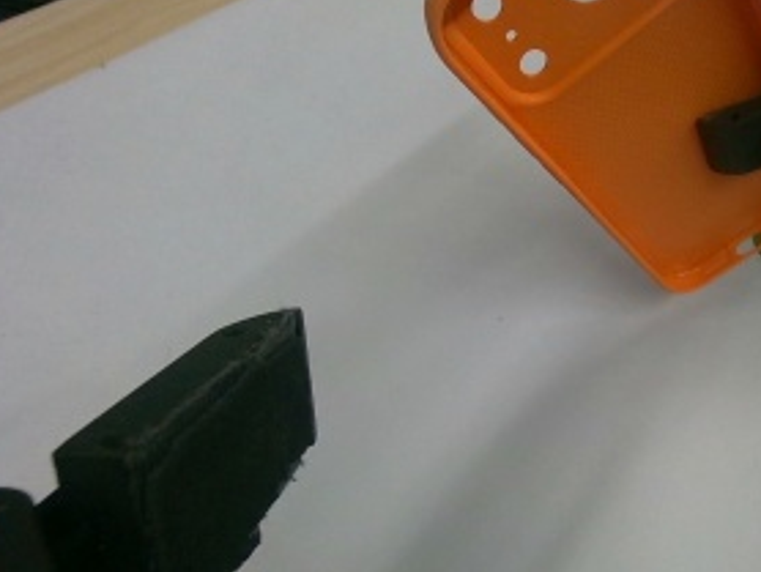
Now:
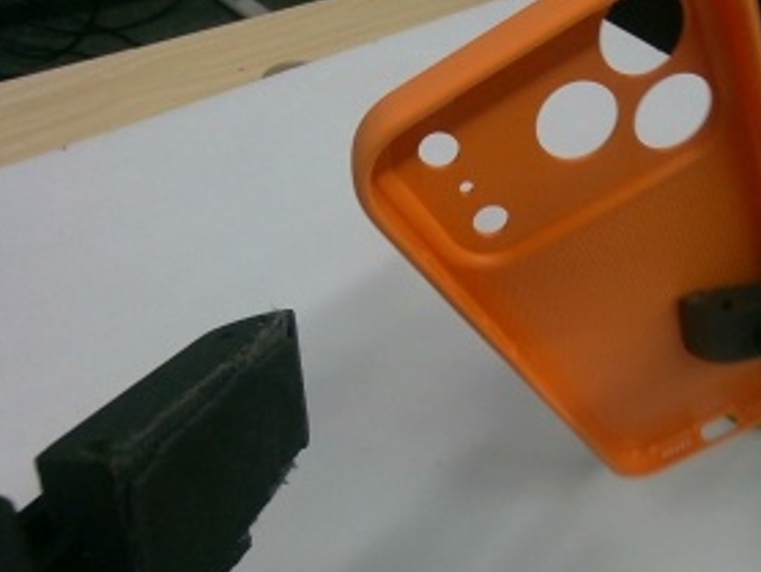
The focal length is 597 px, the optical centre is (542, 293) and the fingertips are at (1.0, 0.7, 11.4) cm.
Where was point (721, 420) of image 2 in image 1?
[752, 237]
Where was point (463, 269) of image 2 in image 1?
[518, 107]
